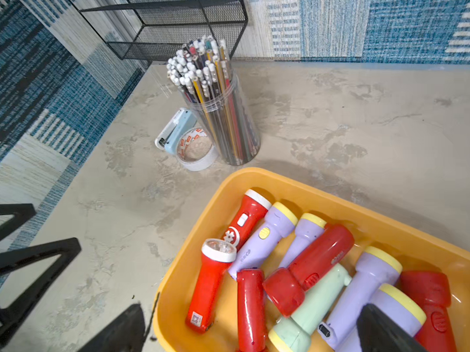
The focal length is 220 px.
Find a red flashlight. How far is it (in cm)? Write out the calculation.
Pixel: (289, 281)
Edge pixels: (273, 302), (344, 226)
Size in the image = sqrt((344 - 273)^2 + (302 - 226)^2) = 104 px
Real size ≈ 12.2 cm
Distance = focal length * real size / size in the image = 220 * 12.2 / 104 = 25.8 cm
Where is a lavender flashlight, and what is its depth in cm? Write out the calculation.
Pixel: (379, 269)
Edge pixels: (329, 345), (387, 253)
Size in the image = sqrt((387 - 329)^2 + (345 - 253)^2) = 109 px
Real size ≈ 12.1 cm
Distance = focal length * real size / size in the image = 220 * 12.1 / 109 = 24.4 cm
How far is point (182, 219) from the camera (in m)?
0.420
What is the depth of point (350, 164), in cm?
37.4
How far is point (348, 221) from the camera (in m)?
0.296
